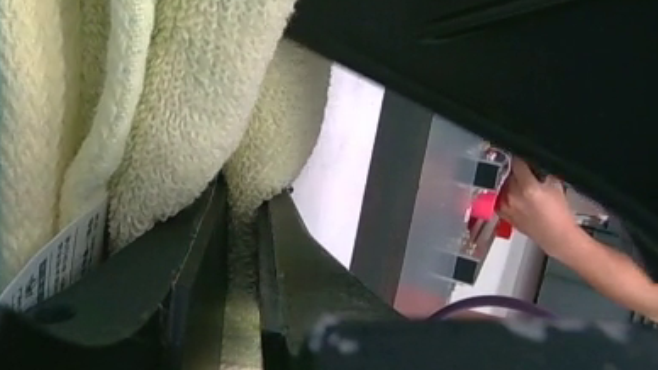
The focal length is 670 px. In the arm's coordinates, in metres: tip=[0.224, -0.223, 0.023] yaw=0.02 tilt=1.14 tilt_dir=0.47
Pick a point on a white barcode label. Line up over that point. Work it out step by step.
White barcode label: at (72, 255)
Where the gripper would land: (203, 180)
Gap right in the image ~ -0.052 m
Gap up in the image ~ 0.020 m (as if seen from straight overhead; perspective puts the point's pixel below the landing spot)
Image right, in the arm's axes = (cos(yaw), sin(yaw)) = (cos(0.02), sin(0.02)) = (1.000, 0.020)
Image up, in the arm's axes = (-sin(yaw), cos(yaw)) = (-0.020, 1.000)
Move = gap right * image right + gap up * image up = -0.052 * (1.000, 0.020) + 0.020 * (-0.020, 1.000) = (-0.052, 0.019) m
Goal = tip + move = (0.224, -0.223) + (-0.052, 0.019) = (0.172, -0.204) m
Length of the move = sqrt((-0.052)**2 + 0.019**2) = 0.055 m
Lined up already (within 0.02 m)? 0.055 >= 0.02, so no
